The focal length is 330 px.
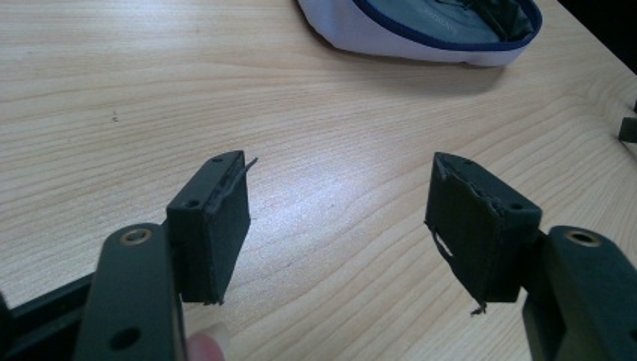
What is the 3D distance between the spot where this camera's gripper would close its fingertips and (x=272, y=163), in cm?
6.6

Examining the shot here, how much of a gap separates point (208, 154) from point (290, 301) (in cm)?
7.8

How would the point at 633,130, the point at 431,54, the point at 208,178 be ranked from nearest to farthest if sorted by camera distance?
the point at 208,178, the point at 431,54, the point at 633,130

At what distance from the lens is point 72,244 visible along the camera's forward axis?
11.9 centimetres

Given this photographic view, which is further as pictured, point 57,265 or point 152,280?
point 57,265

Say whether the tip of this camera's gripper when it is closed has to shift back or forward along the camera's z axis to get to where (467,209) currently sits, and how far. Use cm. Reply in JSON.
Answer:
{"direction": "back", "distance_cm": 2.3}

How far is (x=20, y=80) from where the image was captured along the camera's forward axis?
142 mm

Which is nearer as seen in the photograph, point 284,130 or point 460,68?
point 284,130

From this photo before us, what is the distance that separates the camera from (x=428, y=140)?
0.22 meters

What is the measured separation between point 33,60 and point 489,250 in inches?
7.81

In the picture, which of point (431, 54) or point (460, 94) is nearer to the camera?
point (431, 54)

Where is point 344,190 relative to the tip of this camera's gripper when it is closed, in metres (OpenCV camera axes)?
(0.009, 0.010, 0.067)

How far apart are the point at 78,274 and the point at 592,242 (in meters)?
0.15

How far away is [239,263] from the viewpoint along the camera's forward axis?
0.14 metres

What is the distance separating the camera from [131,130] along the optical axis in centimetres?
14.9

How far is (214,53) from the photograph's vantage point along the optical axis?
189mm

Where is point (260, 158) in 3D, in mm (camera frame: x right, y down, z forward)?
(-29, -11, 166)

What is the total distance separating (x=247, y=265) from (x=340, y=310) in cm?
4.5

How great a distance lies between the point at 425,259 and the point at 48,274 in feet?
0.53

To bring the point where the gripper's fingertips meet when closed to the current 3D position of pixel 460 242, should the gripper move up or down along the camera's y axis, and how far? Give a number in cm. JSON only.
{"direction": "down", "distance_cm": 2.2}

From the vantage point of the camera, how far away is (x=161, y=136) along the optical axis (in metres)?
0.15

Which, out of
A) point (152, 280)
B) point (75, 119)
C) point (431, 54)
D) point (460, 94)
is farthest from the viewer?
point (460, 94)

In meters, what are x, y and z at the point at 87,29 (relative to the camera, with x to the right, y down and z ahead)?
(-0.119, -0.078, 0.167)

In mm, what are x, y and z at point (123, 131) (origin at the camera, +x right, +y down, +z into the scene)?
(-88, -22, 147)

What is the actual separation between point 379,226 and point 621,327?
0.12m

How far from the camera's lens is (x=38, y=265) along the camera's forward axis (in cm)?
11.3

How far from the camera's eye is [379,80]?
23.3 cm
